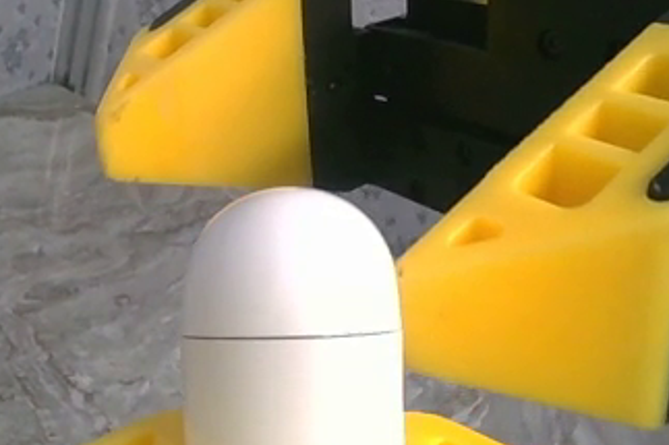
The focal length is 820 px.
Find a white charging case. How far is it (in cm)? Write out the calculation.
Pixel: (293, 398)
Endpoints: (184, 418), (402, 413)
Apparent span = sqrt((402 - 184)^2 + (418 - 413)^2) = 218 px
True span ≈ 2.0 cm
Depth = focal length * true span / apparent span = 820 * 2.0 / 218 = 7.5 cm
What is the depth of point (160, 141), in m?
0.18
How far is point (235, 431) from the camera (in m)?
0.07
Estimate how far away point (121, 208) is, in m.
0.70
